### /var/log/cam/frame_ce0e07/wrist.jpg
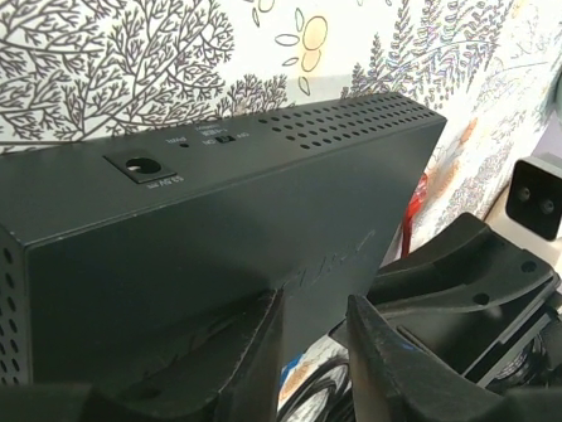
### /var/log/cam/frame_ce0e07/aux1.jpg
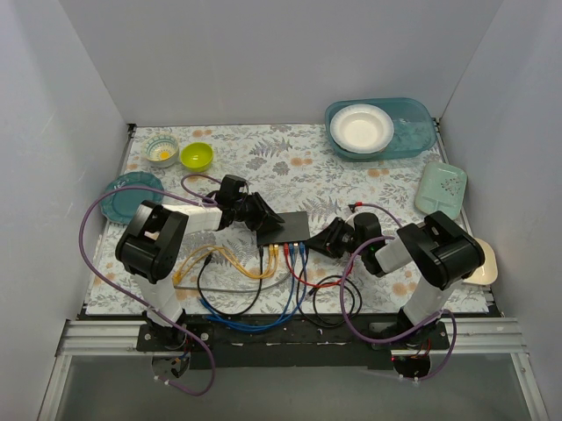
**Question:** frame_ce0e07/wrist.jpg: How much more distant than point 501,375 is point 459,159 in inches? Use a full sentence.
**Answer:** Along the optical axis, point 459,159 lies beyond point 501,375 by 2.4 inches.

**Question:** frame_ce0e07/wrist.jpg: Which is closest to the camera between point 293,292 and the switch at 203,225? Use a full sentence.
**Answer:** Checking point 293,292 against the switch at 203,225, the one with less depth is the switch at 203,225.

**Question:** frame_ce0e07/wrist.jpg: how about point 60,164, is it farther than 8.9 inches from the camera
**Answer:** no

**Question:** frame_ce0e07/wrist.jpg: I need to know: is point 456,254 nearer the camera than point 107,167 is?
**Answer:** no

